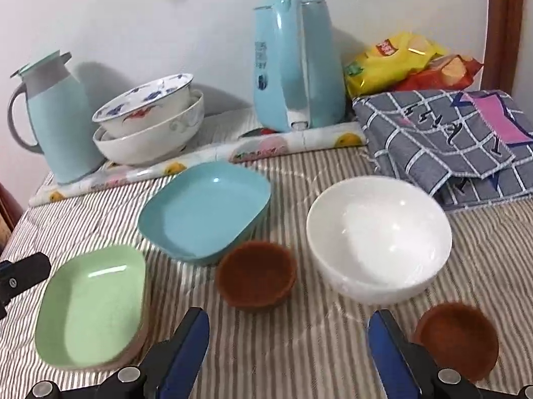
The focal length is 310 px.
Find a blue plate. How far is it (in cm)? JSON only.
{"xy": [211, 207], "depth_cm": 36.4}
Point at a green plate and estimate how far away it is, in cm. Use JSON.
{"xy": [93, 317], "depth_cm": 27.7}
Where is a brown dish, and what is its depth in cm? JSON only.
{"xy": [459, 335], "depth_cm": 21.5}
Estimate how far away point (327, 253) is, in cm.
26.1
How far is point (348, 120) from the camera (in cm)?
45.6
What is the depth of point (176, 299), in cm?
29.1
